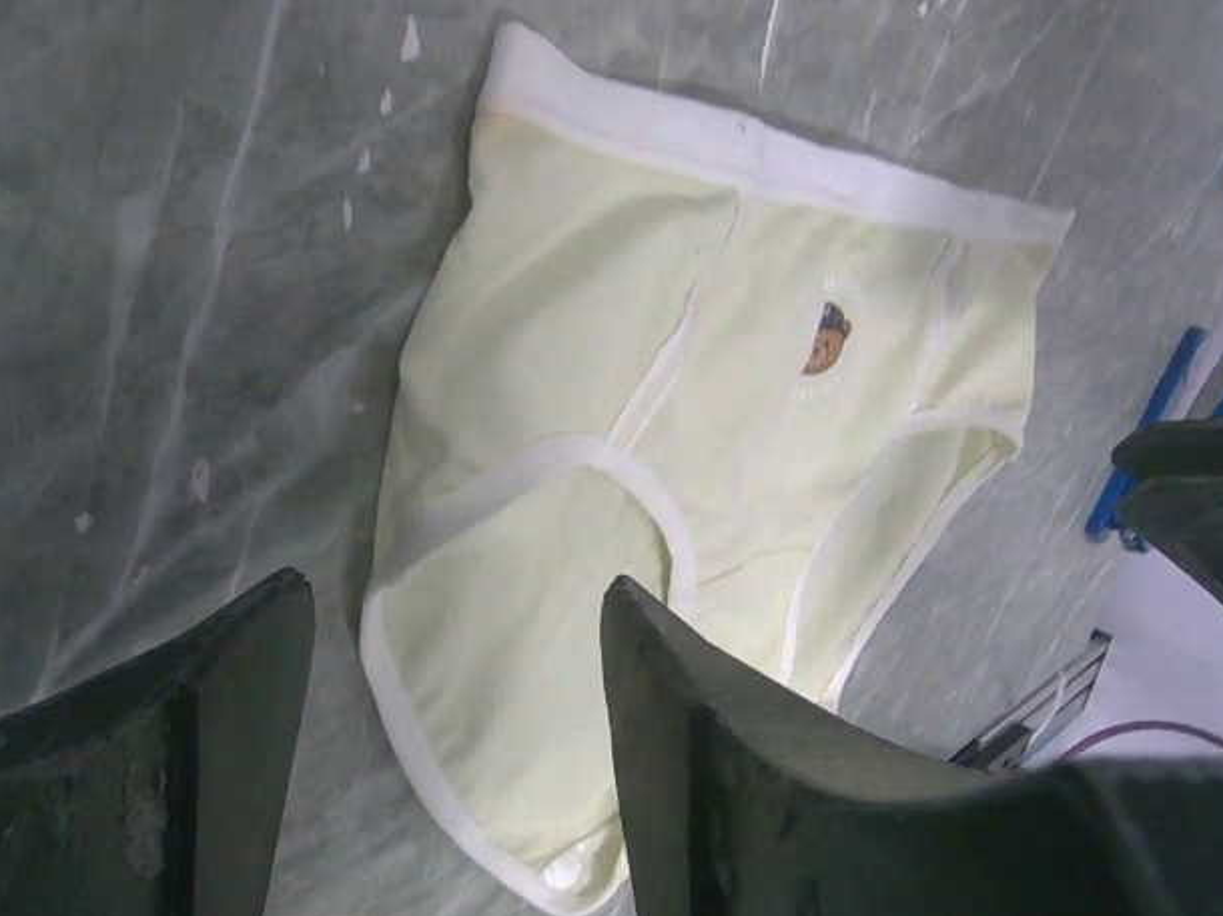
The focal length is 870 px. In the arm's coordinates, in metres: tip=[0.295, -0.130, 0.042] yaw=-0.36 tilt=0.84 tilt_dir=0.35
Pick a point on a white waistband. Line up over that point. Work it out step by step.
White waistband: at (658, 129)
Going straight down, the gripper lands at: (351, 524)
Offset right in the image ≈ 0.077 m
Offset up in the image ≈ 0.075 m
Image right, in the arm's axes = (cos(yaw), sin(yaw)) = (cos(-0.36), sin(-0.36)) = (0.936, -0.352)
Image up, in the arm's axes = (-sin(yaw), cos(yaw)) = (0.352, 0.936)
Move = offset right · image right + offset up · image up = 0.077 · (0.936, -0.352) + 0.075 · (0.352, 0.936) = (0.098, 0.043) m
New position = tip + move = (0.295, -0.130) + (0.098, 0.043) = (0.393, -0.087) m
Distance to move = √(0.098² + 0.043²) = 0.107 m
Lined up before the move (within 0.02 m)? 0.107 ≥ 0.02, so no
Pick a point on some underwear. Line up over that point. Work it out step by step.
Underwear: at (718, 387)
Going straight down, the gripper lands at: (351, 524)
Offset right in the image ≈ 0.115 m
Offset up in the image ≈ 0.009 m
Image right, in the arm's axes = (cos(yaw), sin(yaw)) = (cos(-0.36), sin(-0.36)) = (0.936, -0.352)
Image up, in the arm's axes = (-sin(yaw), cos(yaw)) = (0.352, 0.936)
Move = offset right · image right + offset up · image up = 0.115 · (0.936, -0.352) + 0.009 · (0.352, 0.936) = (0.111, -0.032) m
New position = tip + move = (0.295, -0.130) + (0.111, -0.032) = (0.406, -0.162) m
Distance to move = √(0.111² + (-0.032)²) = 0.116 m
Lined up before the move (within 0.02 m)? 0.116 ≥ 0.02, so no
